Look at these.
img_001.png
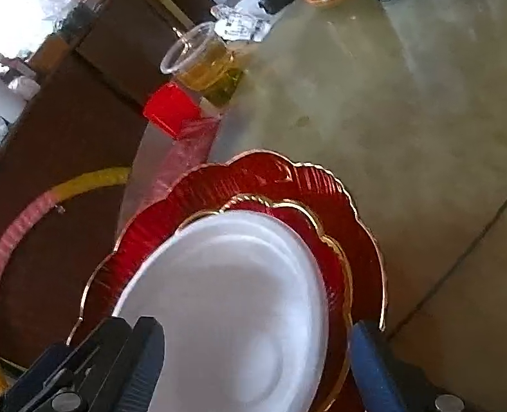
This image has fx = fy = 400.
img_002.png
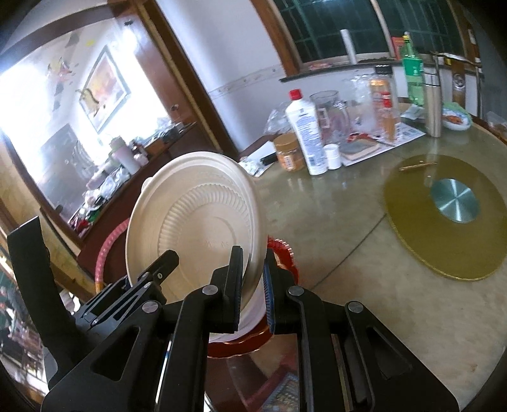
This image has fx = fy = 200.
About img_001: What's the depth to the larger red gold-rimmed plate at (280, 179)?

196 millimeters

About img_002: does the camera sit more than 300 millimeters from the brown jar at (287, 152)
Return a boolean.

true

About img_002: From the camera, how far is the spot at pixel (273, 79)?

1361 millimeters

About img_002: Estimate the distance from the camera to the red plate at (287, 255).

252 millimeters

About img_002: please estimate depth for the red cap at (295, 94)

396 millimeters

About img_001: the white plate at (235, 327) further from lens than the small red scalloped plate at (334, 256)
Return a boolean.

true

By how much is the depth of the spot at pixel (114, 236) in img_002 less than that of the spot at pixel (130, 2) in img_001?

433 millimeters

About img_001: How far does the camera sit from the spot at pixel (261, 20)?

467 millimeters

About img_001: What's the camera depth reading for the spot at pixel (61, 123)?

1025 millimeters

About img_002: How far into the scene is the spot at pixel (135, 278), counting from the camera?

153 millimeters

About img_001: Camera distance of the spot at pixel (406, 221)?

218 millimeters

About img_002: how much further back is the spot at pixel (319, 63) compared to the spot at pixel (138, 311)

1102 millimeters

